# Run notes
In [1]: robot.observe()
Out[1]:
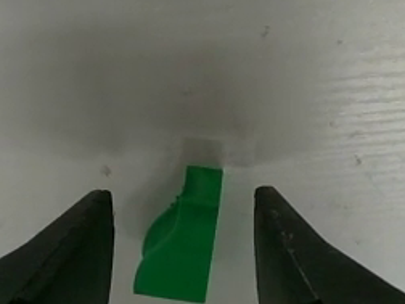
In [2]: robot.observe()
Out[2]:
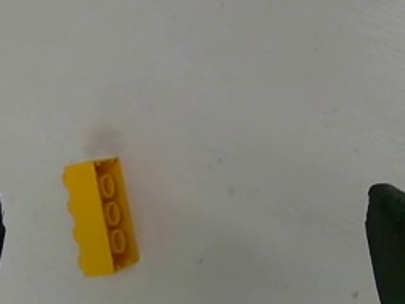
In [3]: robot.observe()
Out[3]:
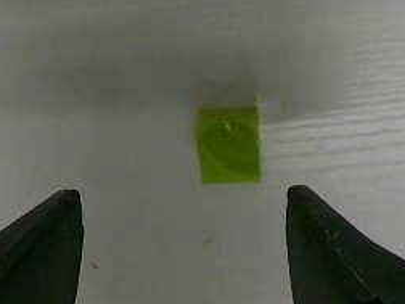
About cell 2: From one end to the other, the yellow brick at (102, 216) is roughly 6.3 centimetres.
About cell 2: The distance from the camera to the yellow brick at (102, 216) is 34.8 centimetres.
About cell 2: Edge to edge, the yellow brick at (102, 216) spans 3.5 centimetres.
